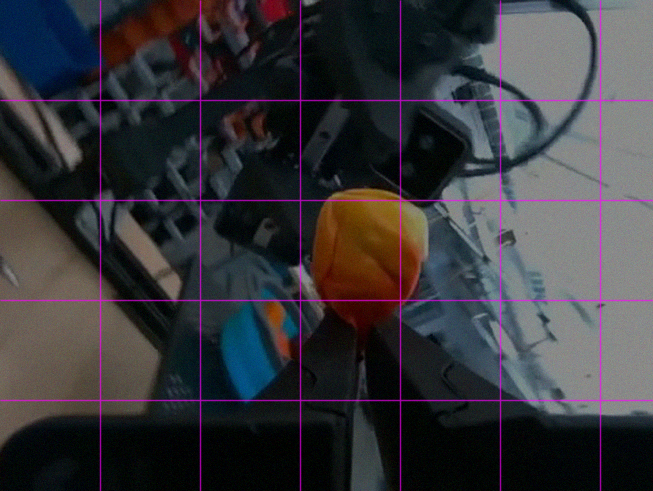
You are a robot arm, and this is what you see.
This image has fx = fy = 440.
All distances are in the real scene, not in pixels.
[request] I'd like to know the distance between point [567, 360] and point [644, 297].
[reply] around 1.29 m
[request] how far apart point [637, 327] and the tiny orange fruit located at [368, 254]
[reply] around 4.66 m
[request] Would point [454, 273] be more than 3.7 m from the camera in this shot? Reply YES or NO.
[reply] YES
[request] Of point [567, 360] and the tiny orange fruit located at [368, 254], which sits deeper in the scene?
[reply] point [567, 360]
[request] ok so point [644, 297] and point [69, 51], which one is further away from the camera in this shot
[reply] point [644, 297]
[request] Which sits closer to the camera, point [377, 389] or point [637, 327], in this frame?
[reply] point [377, 389]
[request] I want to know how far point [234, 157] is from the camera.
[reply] around 2.17 m
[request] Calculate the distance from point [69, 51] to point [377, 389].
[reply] around 2.47 m
